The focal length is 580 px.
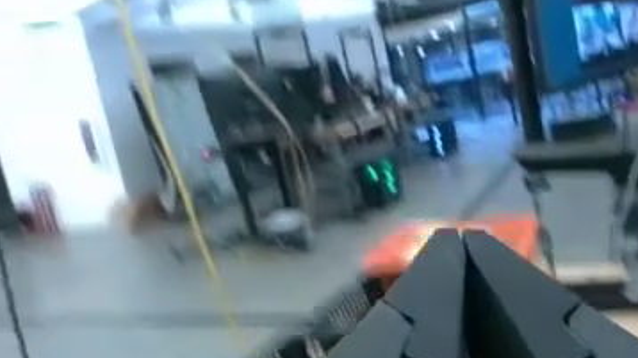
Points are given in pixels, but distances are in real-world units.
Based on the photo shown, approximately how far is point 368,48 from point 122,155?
2460 millimetres

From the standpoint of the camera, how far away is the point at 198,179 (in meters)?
4.77

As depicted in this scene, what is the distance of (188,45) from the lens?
17.416 feet

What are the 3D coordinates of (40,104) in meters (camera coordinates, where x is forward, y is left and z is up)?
(5.486, 2.445, 0.677)

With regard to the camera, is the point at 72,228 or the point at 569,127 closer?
the point at 569,127

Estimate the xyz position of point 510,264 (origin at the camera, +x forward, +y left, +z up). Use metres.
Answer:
(0.085, -0.029, -0.013)

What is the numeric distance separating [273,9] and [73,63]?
5.960ft

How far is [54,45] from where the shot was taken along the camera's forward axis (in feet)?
17.61

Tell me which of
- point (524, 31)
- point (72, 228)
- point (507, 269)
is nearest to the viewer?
point (507, 269)

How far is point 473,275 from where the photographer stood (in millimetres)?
86

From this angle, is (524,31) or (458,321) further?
(524,31)

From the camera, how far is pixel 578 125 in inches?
44.72

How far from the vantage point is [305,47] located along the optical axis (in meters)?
5.33

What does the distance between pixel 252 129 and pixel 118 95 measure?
5.268 feet

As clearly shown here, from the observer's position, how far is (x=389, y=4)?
5.15 metres

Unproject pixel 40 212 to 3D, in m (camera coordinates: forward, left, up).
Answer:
(5.707, 2.516, -0.298)

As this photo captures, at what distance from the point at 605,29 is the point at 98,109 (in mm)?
5091

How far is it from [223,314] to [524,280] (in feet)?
11.37

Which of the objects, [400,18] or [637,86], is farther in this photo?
[400,18]

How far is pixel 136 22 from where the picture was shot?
207.10 inches

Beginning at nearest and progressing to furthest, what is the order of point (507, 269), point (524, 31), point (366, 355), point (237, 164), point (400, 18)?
point (366, 355)
point (507, 269)
point (524, 31)
point (237, 164)
point (400, 18)

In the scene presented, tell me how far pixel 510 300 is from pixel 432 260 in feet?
0.06

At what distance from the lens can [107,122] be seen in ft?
18.11
